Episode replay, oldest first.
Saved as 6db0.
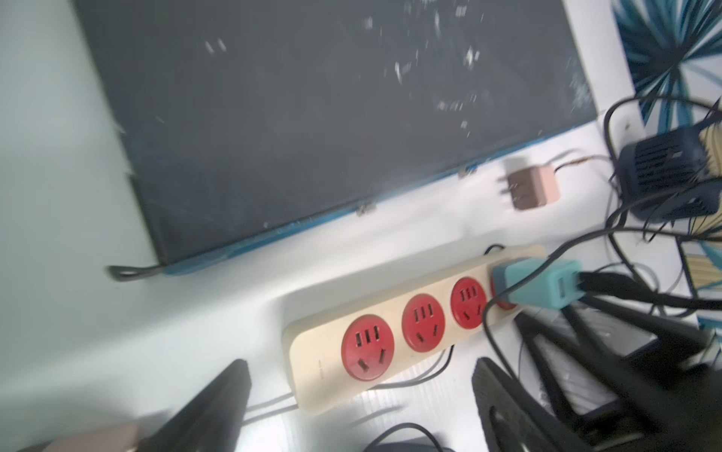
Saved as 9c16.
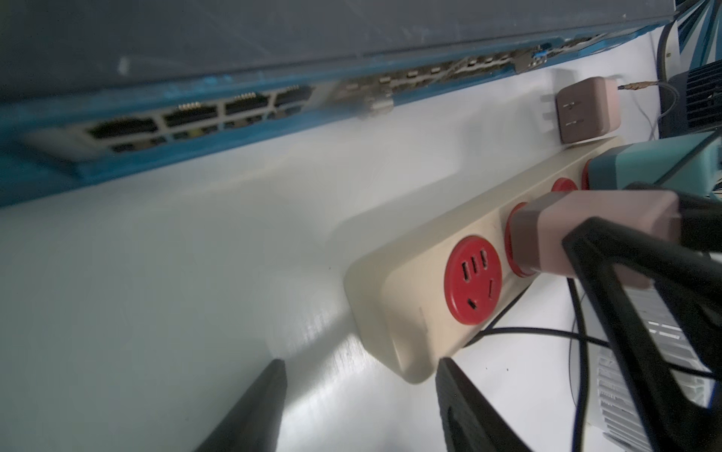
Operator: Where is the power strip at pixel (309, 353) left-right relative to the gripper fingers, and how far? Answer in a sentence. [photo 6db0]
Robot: Relative to the jaws, the side-to-side position of the power strip at pixel (309, 353) is 30 mm left.
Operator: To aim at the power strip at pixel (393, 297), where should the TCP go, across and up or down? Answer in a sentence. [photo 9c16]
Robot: For a straight-on approach to the power strip at pixel (393, 297), shift the end effector 12 mm right and 24 mm up.
